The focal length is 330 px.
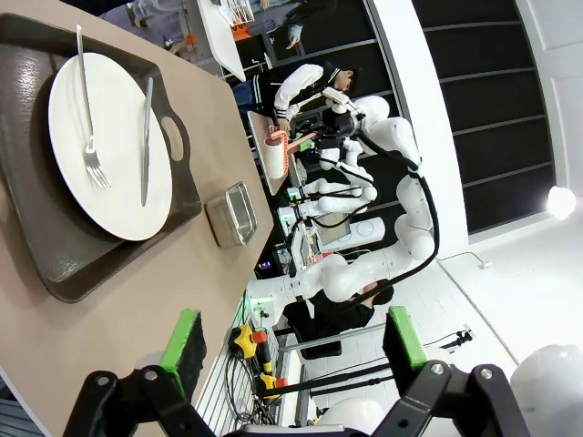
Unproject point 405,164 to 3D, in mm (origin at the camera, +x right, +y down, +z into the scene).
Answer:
(335, -173, 916)

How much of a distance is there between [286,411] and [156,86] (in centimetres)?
114.4

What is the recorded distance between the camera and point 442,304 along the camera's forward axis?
11.719 ft

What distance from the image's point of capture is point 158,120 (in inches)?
20.46

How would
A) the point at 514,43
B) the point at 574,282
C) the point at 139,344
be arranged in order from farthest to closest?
1. the point at 514,43
2. the point at 574,282
3. the point at 139,344

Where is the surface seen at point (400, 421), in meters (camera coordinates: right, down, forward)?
(0.032, 0.057, 0.080)

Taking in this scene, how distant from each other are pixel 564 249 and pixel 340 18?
4465 mm

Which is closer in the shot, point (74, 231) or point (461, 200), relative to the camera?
point (74, 231)

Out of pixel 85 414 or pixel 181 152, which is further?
pixel 181 152

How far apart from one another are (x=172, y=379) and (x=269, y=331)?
126.0cm

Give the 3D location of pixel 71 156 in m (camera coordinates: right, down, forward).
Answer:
(-0.228, -0.071, 0.288)

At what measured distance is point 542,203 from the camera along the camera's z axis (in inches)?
172.82

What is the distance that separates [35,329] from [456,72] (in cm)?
509.8

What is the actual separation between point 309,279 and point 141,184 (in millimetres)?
854

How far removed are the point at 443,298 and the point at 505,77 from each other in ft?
11.100

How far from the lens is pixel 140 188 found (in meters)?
0.424

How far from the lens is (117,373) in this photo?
0.292 m

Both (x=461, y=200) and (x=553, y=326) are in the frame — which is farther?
(x=461, y=200)

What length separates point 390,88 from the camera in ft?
14.052

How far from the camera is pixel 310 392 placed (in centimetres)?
157.8

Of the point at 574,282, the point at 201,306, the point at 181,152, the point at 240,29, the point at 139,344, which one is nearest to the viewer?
the point at 139,344

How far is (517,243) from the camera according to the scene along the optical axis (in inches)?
160.92

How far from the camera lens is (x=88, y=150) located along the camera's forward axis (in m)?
0.318
